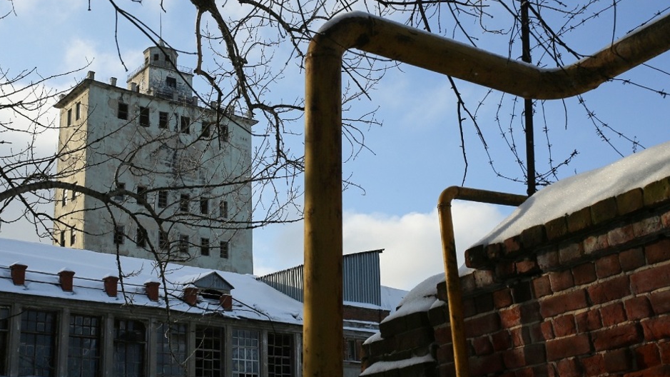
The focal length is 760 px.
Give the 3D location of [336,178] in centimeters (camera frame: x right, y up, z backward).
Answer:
(1, 4, -314)

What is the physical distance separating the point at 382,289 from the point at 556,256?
105 feet

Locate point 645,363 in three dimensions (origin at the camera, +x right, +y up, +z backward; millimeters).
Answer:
(1102, -622, -2686)

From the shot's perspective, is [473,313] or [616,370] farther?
[473,313]

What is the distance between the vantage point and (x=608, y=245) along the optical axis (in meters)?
2.84

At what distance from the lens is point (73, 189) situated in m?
5.99

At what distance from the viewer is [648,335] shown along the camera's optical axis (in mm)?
2689

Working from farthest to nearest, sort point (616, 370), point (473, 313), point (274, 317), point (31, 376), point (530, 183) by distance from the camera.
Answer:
point (274, 317)
point (31, 376)
point (530, 183)
point (473, 313)
point (616, 370)

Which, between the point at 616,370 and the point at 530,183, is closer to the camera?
the point at 616,370

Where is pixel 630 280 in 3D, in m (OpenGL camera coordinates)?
(1.08, -0.33, -2.77)

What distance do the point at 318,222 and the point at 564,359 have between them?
43.5 inches

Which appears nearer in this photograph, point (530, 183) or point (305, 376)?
point (305, 376)

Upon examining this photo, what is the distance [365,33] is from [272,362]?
2681cm

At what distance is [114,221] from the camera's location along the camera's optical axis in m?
6.27

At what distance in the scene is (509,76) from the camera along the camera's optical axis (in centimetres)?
365

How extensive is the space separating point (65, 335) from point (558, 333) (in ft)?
77.2

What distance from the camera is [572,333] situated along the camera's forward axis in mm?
2939

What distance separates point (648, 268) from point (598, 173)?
1.79ft

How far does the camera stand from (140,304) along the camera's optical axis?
989 inches

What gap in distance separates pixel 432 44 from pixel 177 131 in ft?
12.1

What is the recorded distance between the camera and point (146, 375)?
25.6 meters

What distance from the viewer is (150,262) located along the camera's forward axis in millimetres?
30735

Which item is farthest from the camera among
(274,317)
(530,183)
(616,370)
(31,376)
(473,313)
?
(274,317)
